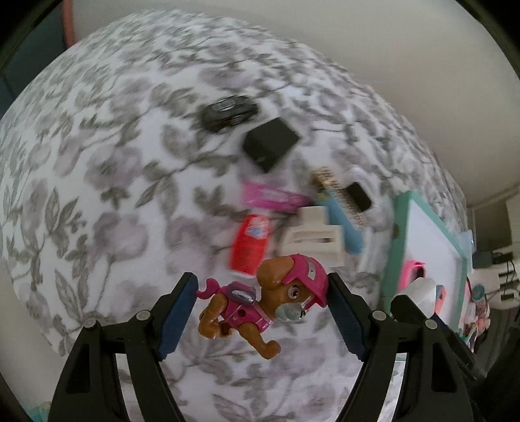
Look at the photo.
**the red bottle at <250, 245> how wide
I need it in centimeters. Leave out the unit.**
2.7

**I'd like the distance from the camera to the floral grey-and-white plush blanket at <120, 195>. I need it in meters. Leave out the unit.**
0.158

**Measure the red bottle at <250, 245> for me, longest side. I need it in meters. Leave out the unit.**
0.051

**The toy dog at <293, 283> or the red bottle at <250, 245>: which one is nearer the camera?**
toy dog

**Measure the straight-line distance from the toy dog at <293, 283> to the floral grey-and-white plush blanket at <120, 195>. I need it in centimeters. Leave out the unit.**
17.3

